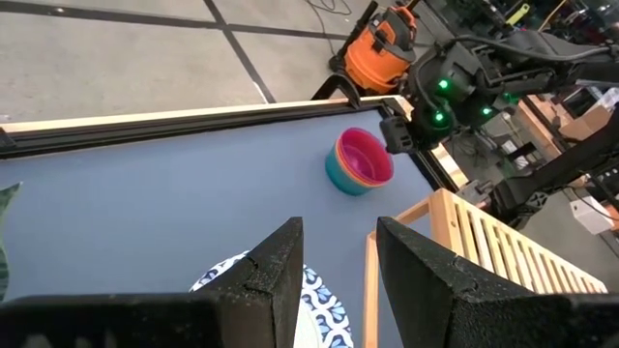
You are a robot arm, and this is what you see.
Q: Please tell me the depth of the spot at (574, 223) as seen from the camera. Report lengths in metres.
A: About 3.29 metres
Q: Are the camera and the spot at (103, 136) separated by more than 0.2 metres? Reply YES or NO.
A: YES
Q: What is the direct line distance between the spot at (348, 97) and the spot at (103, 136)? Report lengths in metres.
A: About 0.50 metres
